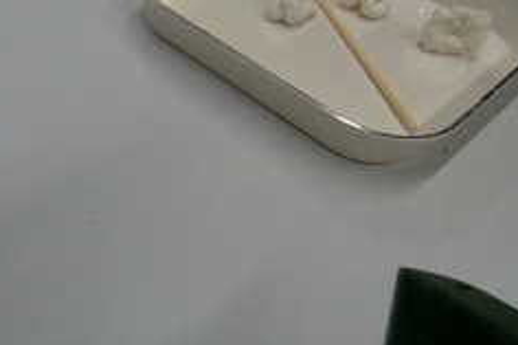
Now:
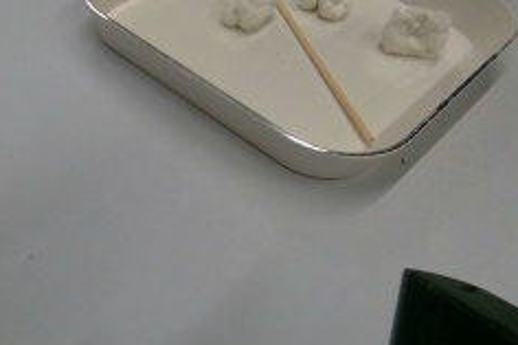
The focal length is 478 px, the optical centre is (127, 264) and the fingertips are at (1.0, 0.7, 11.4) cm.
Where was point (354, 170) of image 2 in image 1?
[399, 155]
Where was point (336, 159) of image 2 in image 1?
[384, 140]
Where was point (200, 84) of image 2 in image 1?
[253, 68]
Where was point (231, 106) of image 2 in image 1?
[282, 89]
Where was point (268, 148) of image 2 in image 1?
[315, 131]
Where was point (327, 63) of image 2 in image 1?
[370, 57]
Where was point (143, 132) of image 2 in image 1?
[194, 115]
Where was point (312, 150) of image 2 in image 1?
[360, 130]
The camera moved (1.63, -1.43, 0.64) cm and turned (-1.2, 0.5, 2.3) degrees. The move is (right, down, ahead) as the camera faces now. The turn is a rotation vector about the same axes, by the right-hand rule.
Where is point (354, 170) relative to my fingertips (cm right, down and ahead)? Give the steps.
Same point in image 1: (399, 155)
Lens distortion: small
Without the rotation = (399, 155) rotated by (1.2, -0.5, -2.3) degrees = (390, 134)
Parallax in x = 390 - 354 = 36 px
Pixels from centre = 390 - 127 = 263 px
Depth = (focal length * move right - pixels from centre * move ahead) / parallax = (478 * 1.63 - 263 * 0.64) / 36 = (779.14 - 168.32) / 36 = 610.82 / 36 = 17.0 cm
Right of the camera = (x - centre x) * depth / focal length = (354 - 127) * 17.0 / 478 = 8.1 cm
Down from the camera = (y - centre y) * depth / focal length = (170 - 264) * 17.0 / 478 = -3.3 cm
Offset = (right, down, depth) - fingertips = (8.1, -3.3, 17.0) - (1.0, 0.7, 11.4) = (7.1, -4.0, 5.6) cm
Would closing now pinch that exact spot? no
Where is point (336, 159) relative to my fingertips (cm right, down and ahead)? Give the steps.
Same point in image 1: (384, 140)
Lens distortion: small
Without the rotation = (384, 140) rotated by (1.2, -0.5, -2.3) degrees = (375, 120)
Parallax in x = 375 - 336 = 39 px
Pixels from centre = 375 - 127 = 248 px
Depth = (focal length * move right - pixels from centre * move ahead) / parallax = (478 * 1.63 - 248 * 0.64) / 39 = (779.14 - 158.72) / 39 = 620.42 / 39 = 15.9 cm
Right of the camera = (x - centre x) * depth / focal length = (336 - 127) * 15.9 / 478 = 7.0 cm
Down from the camera = (y - centre y) * depth / focal length = (159 - 264) * 15.9 / 478 = -3.5 cm
Offset = (right, down, depth) - fingertips = (7.0, -3.5, 15.9) - (1.0, 0.7, 11.4) = (6.0, -4.2, 4.5) cm
Would closing now pinch that exact spot? no
